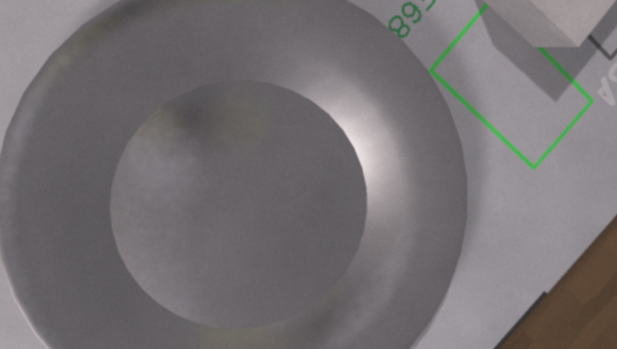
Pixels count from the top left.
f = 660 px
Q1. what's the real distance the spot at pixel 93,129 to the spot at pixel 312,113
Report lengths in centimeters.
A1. 9.7 centimeters

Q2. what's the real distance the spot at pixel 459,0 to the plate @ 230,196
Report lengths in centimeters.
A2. 14.1 centimeters

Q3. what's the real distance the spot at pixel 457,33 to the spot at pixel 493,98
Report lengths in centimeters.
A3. 3.7 centimeters

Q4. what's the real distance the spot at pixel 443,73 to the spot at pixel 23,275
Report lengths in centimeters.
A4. 21.1 centimeters

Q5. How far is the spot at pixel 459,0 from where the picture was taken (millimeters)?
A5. 310 millimeters

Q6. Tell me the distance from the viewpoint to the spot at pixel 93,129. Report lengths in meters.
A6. 0.286 meters

